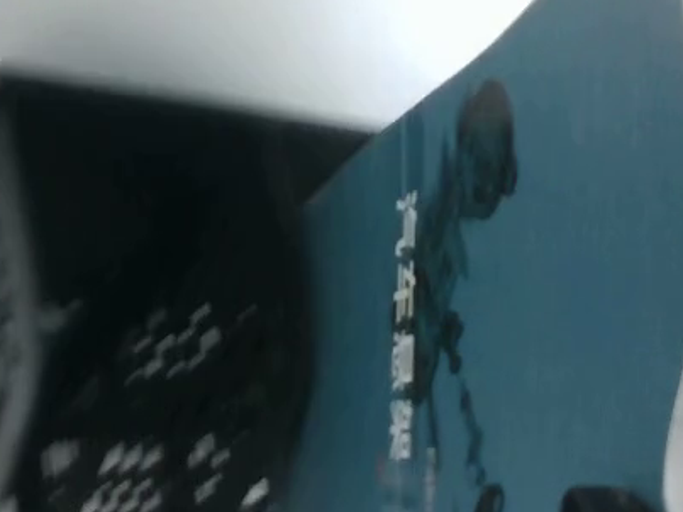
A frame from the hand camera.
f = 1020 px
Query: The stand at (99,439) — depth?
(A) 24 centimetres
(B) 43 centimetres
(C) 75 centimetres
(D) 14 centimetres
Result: B
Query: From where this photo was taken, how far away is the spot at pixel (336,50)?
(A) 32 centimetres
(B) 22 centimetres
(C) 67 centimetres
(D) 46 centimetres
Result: A
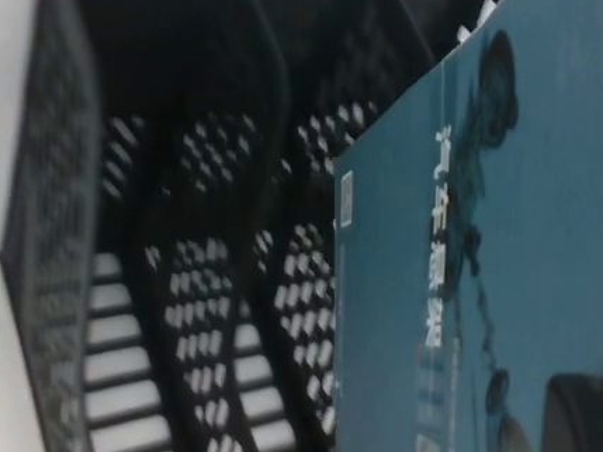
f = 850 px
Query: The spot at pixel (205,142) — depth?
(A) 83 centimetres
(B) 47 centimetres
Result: B
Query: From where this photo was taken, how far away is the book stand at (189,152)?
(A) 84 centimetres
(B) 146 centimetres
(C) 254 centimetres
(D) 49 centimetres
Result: D
